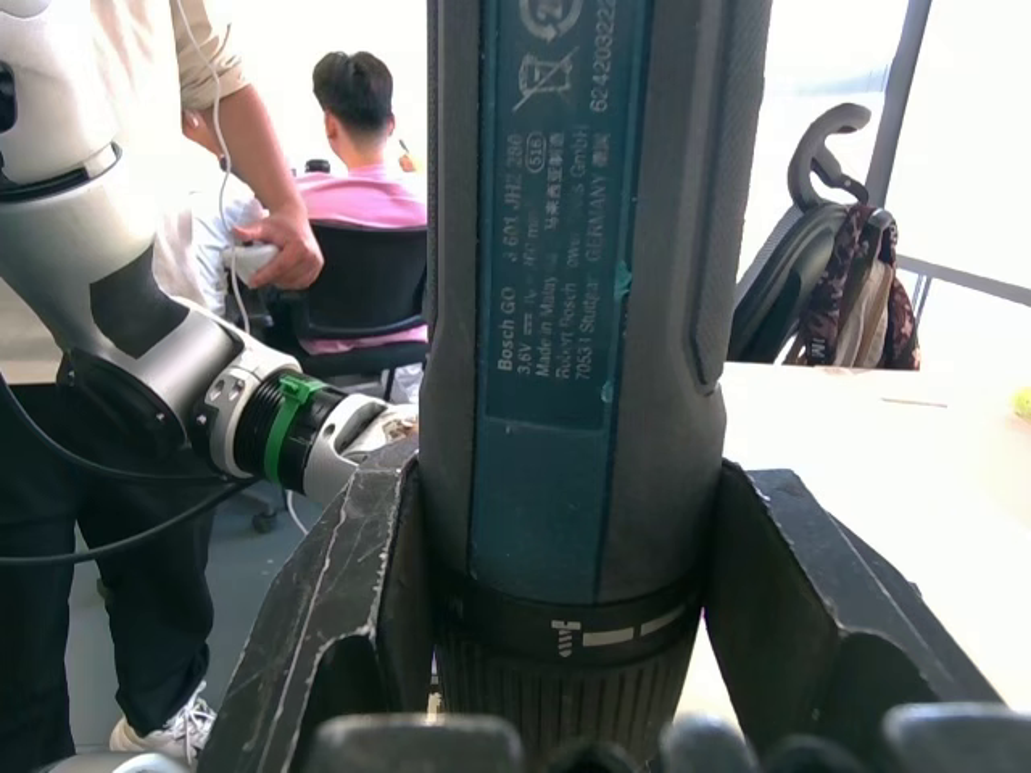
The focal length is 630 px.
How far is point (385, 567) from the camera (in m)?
0.063
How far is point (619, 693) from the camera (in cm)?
8.1
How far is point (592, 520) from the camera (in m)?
0.071
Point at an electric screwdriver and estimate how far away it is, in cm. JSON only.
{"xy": [592, 121], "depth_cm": 6.0}
